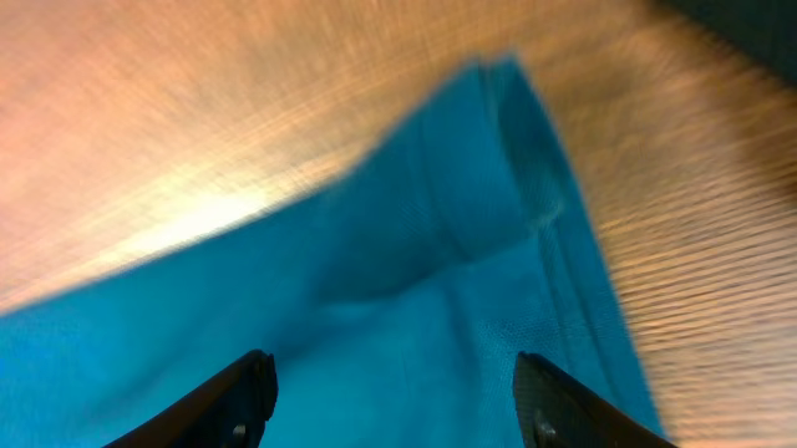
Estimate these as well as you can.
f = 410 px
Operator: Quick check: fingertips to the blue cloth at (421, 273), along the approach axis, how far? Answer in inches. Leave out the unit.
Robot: 2
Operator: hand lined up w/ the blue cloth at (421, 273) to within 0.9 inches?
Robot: yes
